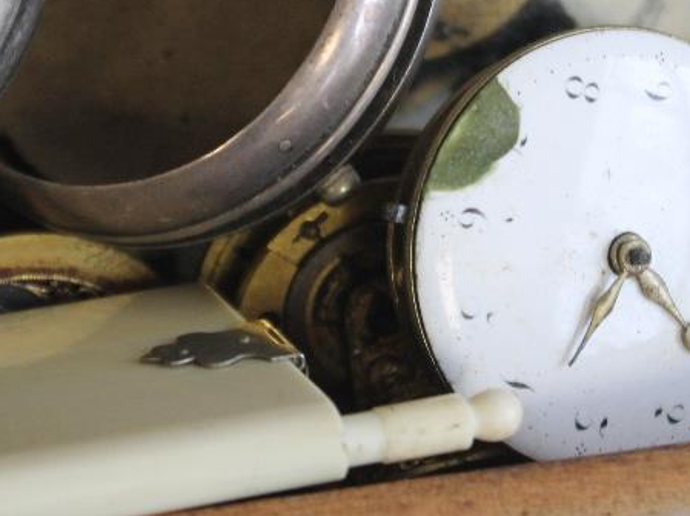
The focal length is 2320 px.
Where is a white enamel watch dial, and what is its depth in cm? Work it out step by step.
Position in the image: (598, 217)
Edges: (601, 450), (610, 29)
Size in pixels = √((610 − 601)² + (450 − 29)²) = 421 px
True size ≈ 3.9 cm
Distance from the camera = focal length × true size ÷ size in pixels = 2320 × 3.9 ÷ 421 = 21.5 cm
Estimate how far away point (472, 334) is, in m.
0.214
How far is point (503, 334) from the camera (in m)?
0.214
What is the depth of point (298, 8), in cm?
22.6
